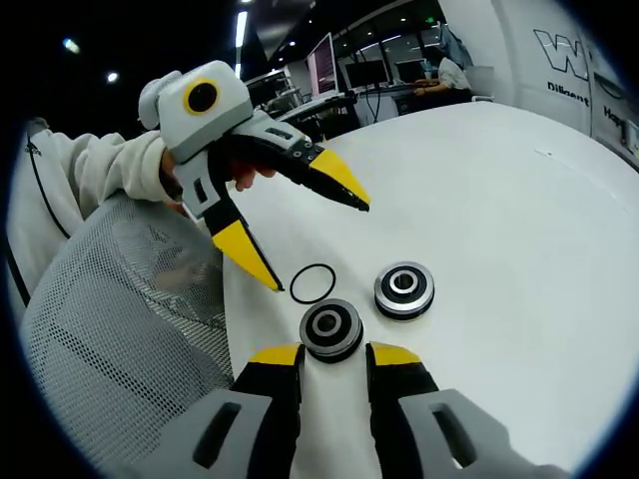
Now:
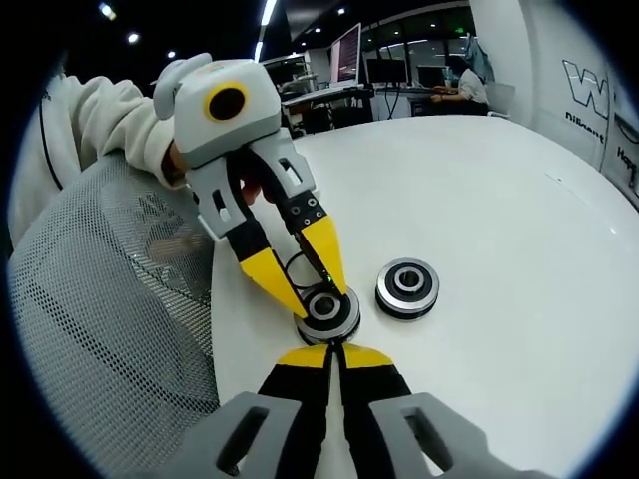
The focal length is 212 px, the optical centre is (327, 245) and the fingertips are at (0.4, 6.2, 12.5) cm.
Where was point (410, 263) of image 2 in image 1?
[403, 267]
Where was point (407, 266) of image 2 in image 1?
[401, 270]
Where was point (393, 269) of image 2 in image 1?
[388, 275]
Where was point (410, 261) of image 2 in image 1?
[403, 265]
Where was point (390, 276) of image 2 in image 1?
[386, 282]
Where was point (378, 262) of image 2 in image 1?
[374, 269]
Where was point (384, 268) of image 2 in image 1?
[380, 275]
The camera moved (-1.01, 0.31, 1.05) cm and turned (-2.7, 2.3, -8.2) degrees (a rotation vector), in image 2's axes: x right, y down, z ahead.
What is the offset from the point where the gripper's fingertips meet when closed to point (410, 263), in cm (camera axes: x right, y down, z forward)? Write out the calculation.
Match in image 1: (403, 267)
Lens distortion: small
With the camera's turn undone = (403, 267) rotated by (2.7, -2.3, 8.2) degrees = (390, 267)
Disparity in x = 390 - 410 = -20 px
Pixels from centre = 390 - 327 = 63 px
Depth = (focal length · move right - pixels from centre · move ahead) / disparity = (212 · (-1.01) - 63 · 1.05) / (-20) = (-214.12 - 66.15) / (-20) = -280.27 / (-20) = 14.0 cm
Right of the camera ≈ 5.8 cm
Down from the camera ≈ 1.3 cm
From the fingertips = (right, down, depth) - fingertips = (5.8, 1.3, 14.0) - (0.4, 6.2, 12.5) = (5.4, -4.9, 1.5) cm
Between the fingers? no
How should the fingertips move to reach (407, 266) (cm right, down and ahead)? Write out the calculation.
Match in image 1: (401, 270)
Lens distortion: too large to triangulate
Estimated depth ≈ 13.5 cm
Right of the camera ≈ 5.4 cm
Down from the camera ≈ 1.4 cm
From the fingertips = (right, down, depth) - fingertips = (5.4, 1.4, 13.5) - (0.4, 6.2, 12.5) = (5.0, -4.8, 1.0) cm
Between the fingers? no
